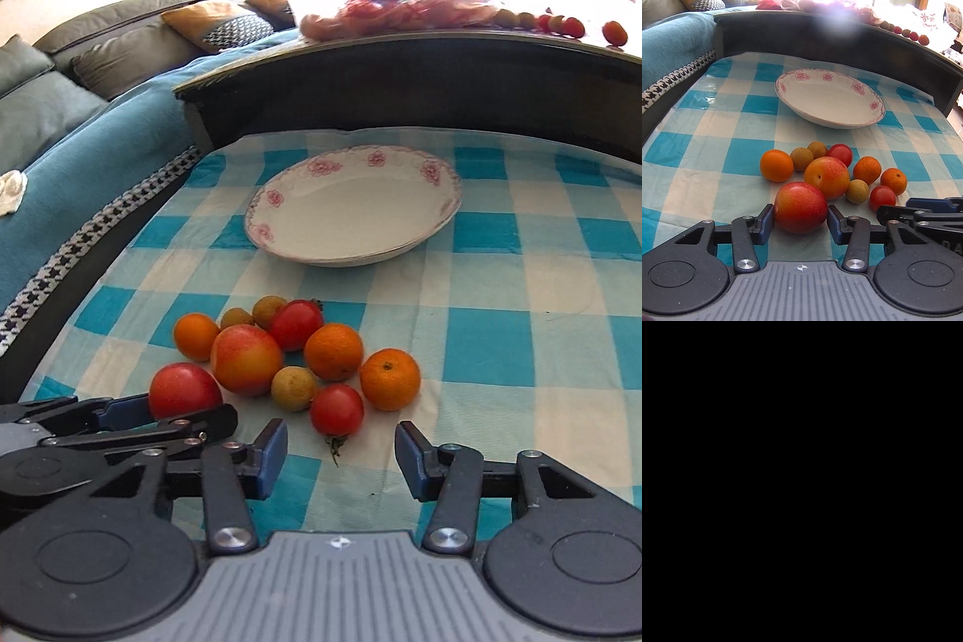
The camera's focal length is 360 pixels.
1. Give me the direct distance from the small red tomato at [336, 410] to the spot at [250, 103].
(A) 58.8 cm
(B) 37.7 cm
B
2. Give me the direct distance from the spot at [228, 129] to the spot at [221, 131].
1.2 cm.
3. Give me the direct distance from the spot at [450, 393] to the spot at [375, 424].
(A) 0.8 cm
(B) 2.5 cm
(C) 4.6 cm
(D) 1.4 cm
C
